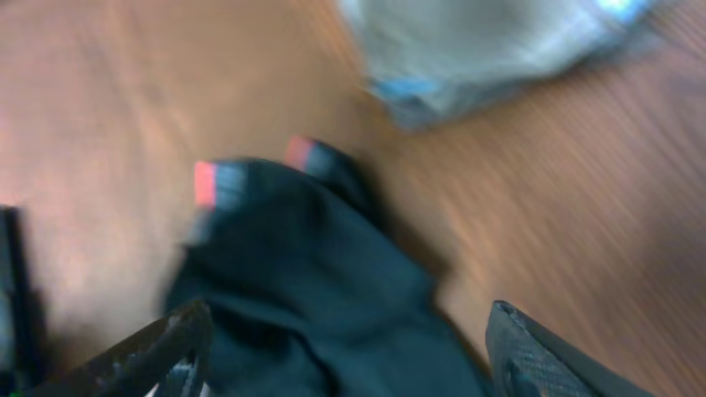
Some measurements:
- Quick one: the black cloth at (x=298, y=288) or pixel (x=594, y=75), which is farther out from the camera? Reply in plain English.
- That would be pixel (x=594, y=75).
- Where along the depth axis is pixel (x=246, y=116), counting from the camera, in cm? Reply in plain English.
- Roughly 39.1 cm from the viewpoint.
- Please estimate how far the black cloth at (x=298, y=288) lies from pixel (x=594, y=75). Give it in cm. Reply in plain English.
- roughly 33.7 cm
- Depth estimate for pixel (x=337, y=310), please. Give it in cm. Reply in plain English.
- It's 25.4 cm away.
